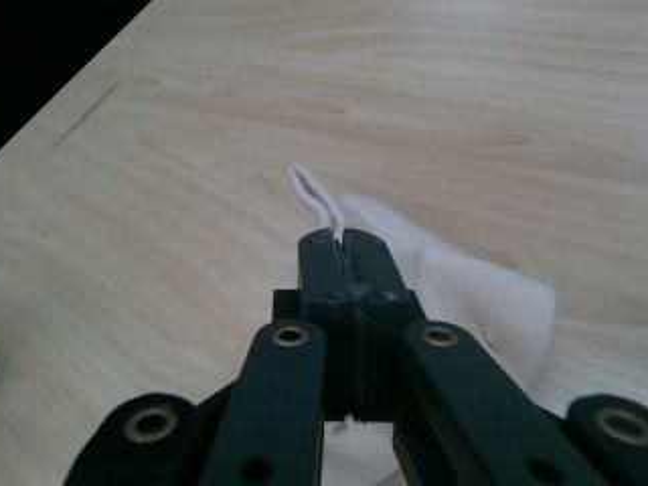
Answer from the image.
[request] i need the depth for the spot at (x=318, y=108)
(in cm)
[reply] 26 cm.
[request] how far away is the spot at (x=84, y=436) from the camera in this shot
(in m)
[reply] 0.19 m.
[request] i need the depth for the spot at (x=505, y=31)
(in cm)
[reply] 24 cm.
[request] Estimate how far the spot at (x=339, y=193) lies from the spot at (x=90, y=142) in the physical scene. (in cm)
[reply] 23 cm.
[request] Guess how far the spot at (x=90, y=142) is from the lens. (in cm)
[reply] 33 cm.
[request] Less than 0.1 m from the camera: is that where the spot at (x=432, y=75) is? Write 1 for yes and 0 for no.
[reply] 0
